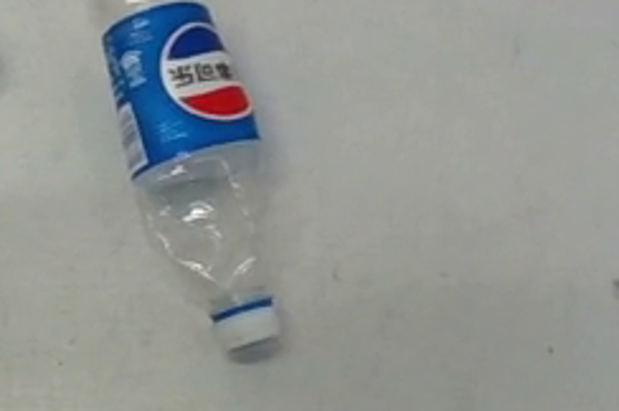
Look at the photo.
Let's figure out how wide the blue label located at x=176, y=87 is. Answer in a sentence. For the blue label located at x=176, y=87, the width is 59 mm.
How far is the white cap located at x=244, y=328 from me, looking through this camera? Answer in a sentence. The white cap located at x=244, y=328 lies at roughly 473 mm from the camera.
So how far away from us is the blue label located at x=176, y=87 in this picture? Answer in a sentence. Along the camera's viewing axis, the blue label located at x=176, y=87 is 475 mm out.
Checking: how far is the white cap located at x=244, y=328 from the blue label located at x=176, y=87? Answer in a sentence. Taking depth into account, the white cap located at x=244, y=328 and the blue label located at x=176, y=87 are 119 mm apart.
